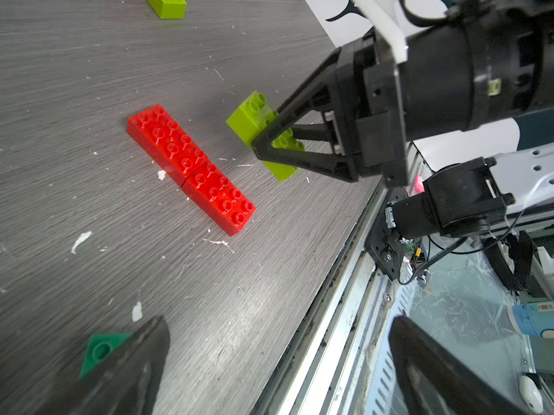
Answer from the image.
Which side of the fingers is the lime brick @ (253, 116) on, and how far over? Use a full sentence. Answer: Seen from the wrist camera, the lime brick @ (253, 116) is offset from the fingertips by 0.6 inches left.
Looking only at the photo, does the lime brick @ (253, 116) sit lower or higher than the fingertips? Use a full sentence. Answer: In the photo, the lime brick @ (253, 116) appears higher than the fingertips.
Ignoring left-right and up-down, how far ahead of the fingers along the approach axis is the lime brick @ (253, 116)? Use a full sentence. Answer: In the gripper's forward direction, the gap from the tips to the lime brick @ (253, 116) measures 4.7 inches.
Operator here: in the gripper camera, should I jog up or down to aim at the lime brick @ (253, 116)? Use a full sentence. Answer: Per the wrist feed, pointing the jaws at the lime brick @ (253, 116) needs a move up.
